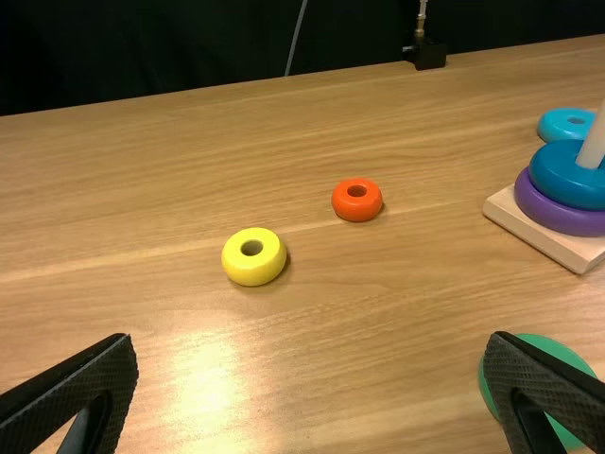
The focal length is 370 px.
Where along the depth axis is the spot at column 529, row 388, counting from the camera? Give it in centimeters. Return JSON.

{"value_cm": 6.5}

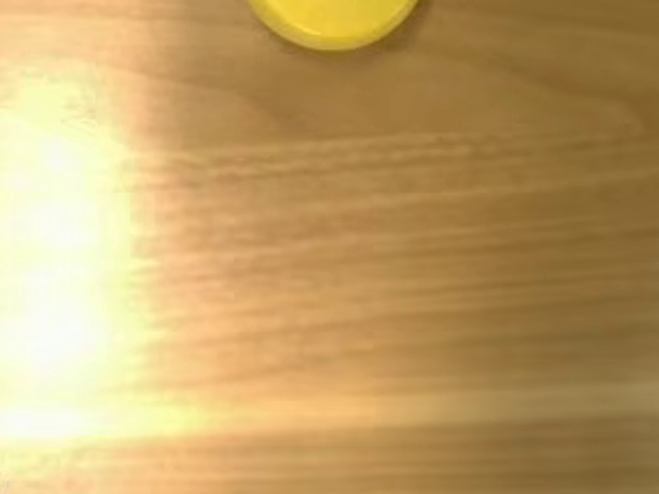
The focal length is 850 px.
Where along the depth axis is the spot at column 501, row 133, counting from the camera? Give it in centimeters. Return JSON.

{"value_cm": 23.5}

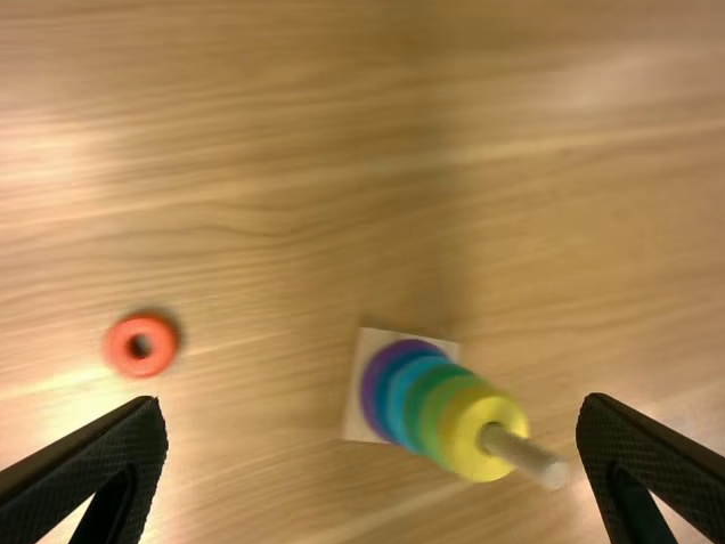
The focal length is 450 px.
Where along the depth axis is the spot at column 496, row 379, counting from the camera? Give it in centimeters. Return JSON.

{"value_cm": 38.9}

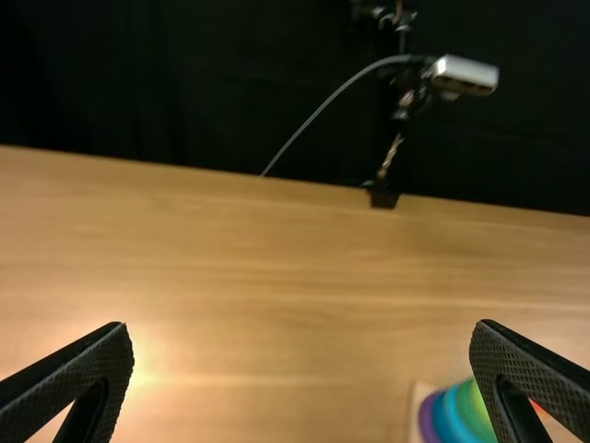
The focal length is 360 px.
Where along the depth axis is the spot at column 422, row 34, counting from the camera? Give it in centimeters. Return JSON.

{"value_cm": 62.6}

